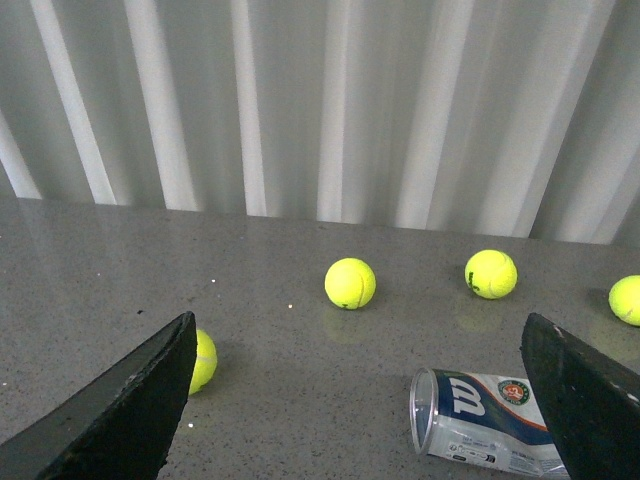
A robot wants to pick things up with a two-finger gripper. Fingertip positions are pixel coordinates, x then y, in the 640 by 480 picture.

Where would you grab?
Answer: [[319, 278], [382, 290]]

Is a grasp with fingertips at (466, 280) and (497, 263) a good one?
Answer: Yes

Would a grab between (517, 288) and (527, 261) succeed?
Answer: No

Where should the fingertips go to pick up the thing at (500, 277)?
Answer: [[463, 264], [517, 286]]

